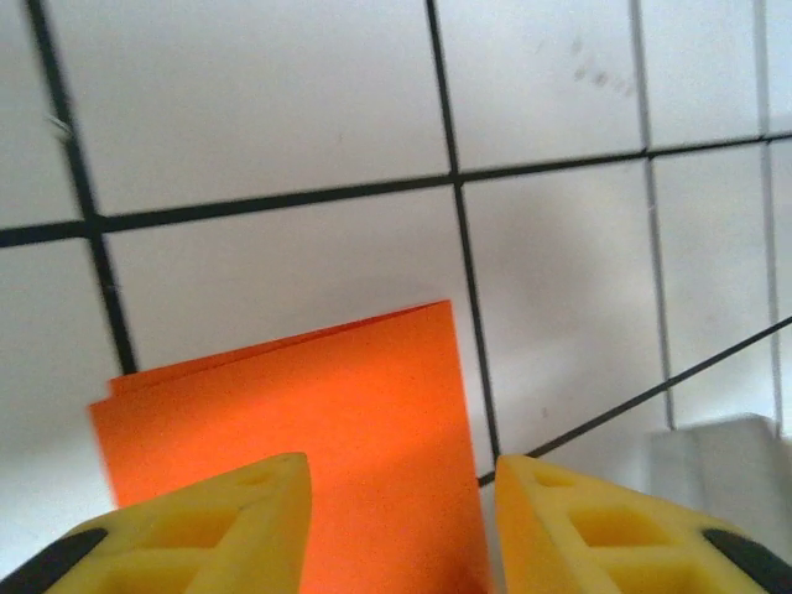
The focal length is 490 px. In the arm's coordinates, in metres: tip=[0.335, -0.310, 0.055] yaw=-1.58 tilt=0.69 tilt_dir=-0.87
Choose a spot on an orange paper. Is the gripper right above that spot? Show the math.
Orange paper: pixel (364, 396)
Going straight down, the gripper lands at: (311, 421)
Gap right in the image ≈ 0.016 m
Gap up in the image ≈ 0.004 m
Image right, in the arm's axes = (cos(yaw), sin(yaw)) = (cos(-1.58), sin(-1.58)) = (-0.009, -1.000)
Image up, in the arm's axes = (-sin(yaw), cos(yaw)) = (1.000, -0.009)
Move = gap right × image right + gap up × image up = 0.016 × (-0.009, -1.000) + 0.004 × (1.000, -0.009) = (0.004, -0.016) m
Goal = tip + move = (0.335, -0.310) + (0.004, -0.016) = (0.339, -0.326) m
Distance to move = √(0.004² + (-0.016)²) = 0.016 m
Lined up (within 0.02 m)? 0.016 < 0.02, so yes
